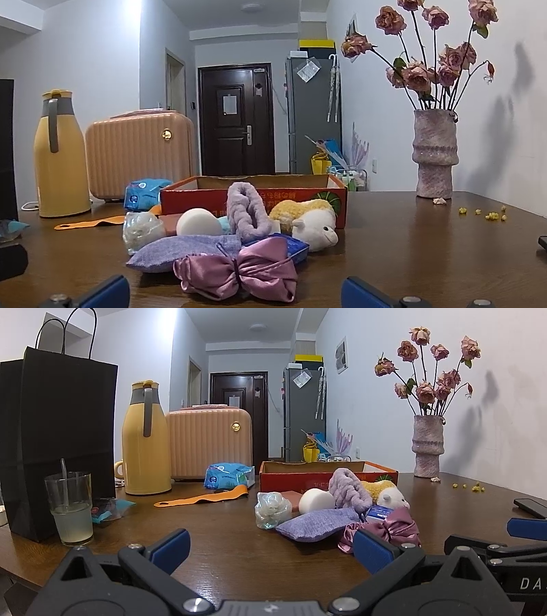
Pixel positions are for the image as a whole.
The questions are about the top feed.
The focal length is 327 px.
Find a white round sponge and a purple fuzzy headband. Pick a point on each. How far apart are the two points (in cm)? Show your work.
White round sponge: pixel (197, 222), depth ≈ 43.3 cm
Purple fuzzy headband: pixel (249, 212), depth ≈ 44.0 cm
Gap across the image ≈ 7.0 cm
Depth gap = 44.0 - 43.3 = 0.7 cm
Total distance = √(gap across the image² + depth gap²) = √(7.0² + 0.7²) = 7.0 cm
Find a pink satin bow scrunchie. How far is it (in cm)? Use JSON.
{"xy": [240, 271], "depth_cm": 30.7}
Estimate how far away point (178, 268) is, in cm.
31.3
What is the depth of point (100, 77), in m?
2.934
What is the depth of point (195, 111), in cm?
495.2
